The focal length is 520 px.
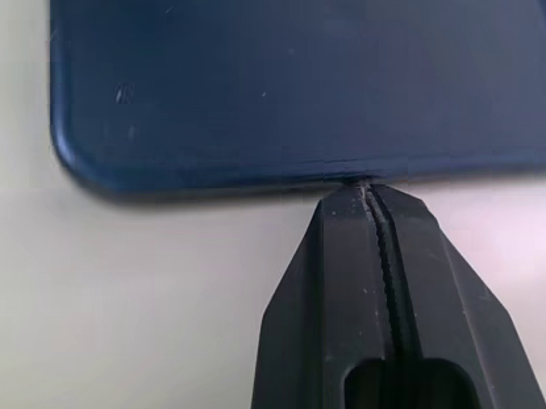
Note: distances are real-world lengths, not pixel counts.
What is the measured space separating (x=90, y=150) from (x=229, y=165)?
0.080 feet

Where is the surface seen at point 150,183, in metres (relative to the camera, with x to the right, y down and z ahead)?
(-0.021, -0.004, 0.094)

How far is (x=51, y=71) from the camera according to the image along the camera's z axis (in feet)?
0.317

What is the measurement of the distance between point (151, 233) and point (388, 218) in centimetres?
4.6

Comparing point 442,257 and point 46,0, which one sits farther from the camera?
point 46,0

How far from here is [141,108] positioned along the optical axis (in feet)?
0.305

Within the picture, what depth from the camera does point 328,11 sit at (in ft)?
0.352

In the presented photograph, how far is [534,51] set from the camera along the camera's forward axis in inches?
4.81

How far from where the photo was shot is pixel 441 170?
108mm

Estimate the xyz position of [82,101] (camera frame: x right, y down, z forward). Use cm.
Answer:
(-3.3, -1.8, 9.3)

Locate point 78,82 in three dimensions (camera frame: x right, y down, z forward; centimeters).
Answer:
(-3.4, -2.2, 9.3)

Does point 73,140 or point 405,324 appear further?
point 73,140

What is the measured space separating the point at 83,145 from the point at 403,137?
0.199 feet

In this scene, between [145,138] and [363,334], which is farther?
[145,138]

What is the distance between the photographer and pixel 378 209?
0.261 feet

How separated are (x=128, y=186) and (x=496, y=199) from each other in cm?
8.4

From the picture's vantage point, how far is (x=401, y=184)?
0.349 ft

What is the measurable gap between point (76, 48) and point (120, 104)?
0.52 inches

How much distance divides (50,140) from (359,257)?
0.062 meters

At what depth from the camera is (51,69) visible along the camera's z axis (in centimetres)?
9.7

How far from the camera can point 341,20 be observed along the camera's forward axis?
10.7 cm
